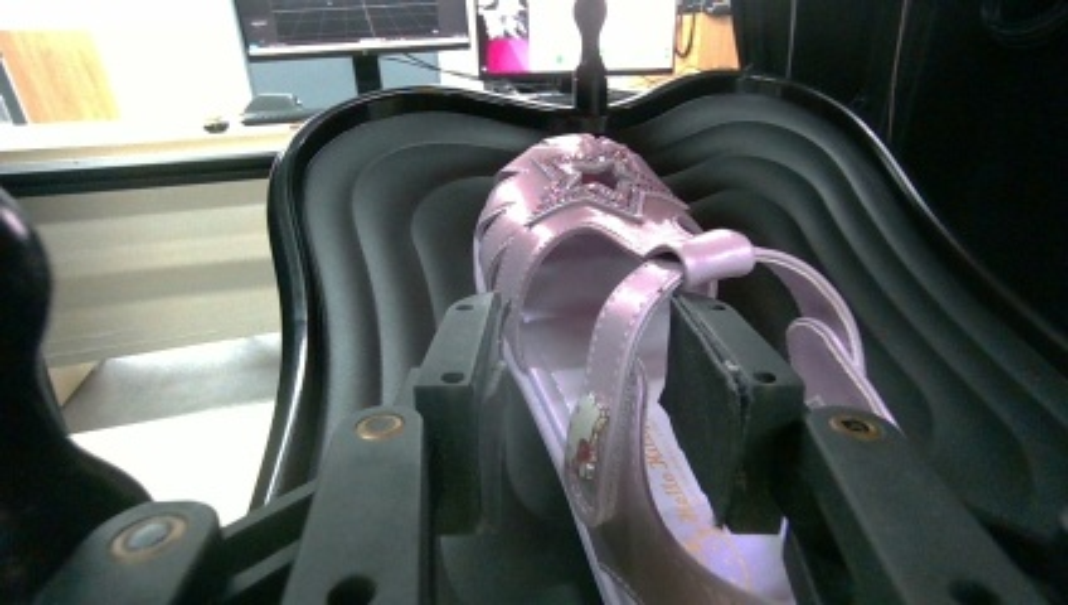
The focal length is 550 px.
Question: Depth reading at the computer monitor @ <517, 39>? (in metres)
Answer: ~1.546 m

